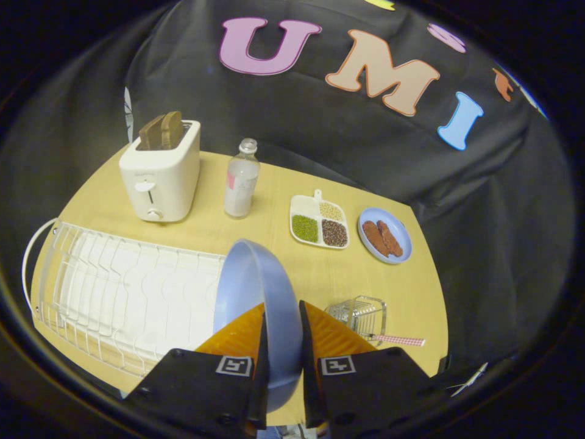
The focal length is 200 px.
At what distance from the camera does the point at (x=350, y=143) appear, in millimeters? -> Around 654 mm
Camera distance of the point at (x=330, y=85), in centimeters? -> Around 48.6 cm
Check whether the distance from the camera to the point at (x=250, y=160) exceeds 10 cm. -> Yes
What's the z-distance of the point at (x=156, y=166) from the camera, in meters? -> Around 0.271 m
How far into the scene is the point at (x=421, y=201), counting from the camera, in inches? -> Around 31.0 in
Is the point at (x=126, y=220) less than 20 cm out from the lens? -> No
